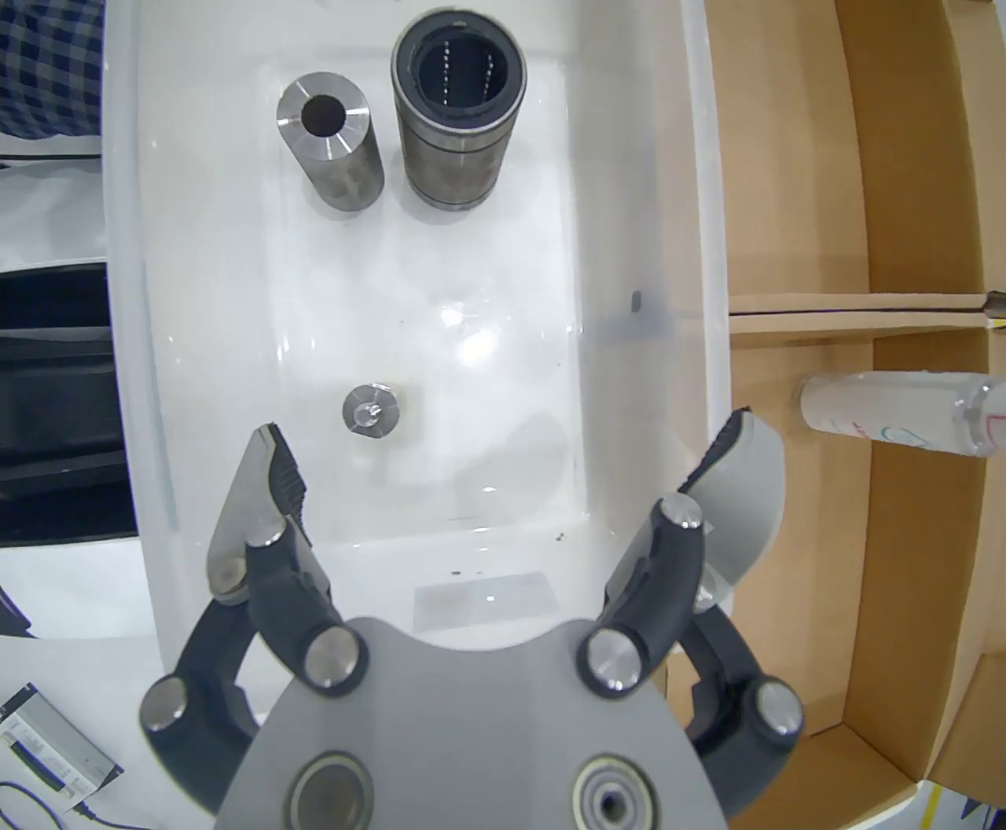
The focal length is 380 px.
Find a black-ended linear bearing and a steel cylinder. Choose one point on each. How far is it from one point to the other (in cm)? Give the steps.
Black-ended linear bearing: at (455, 112), depth ≈ 13.7 cm
Steel cylinder: at (331, 152), depth ≈ 15.1 cm
Difference in the image plane ≈ 5.3 cm
Depth difference = 15.1 - 13.7 = 1.4 cm
Straight-line distance = sqrt(difference in the image plane^2 + depth difference^2) = sqrt(5.3^2 + 1.4^2) = 5.5 cm
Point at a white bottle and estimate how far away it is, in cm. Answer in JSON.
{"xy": [886, 413], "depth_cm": 18.3}
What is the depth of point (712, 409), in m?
0.131
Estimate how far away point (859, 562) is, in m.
0.259
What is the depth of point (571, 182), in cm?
21.2
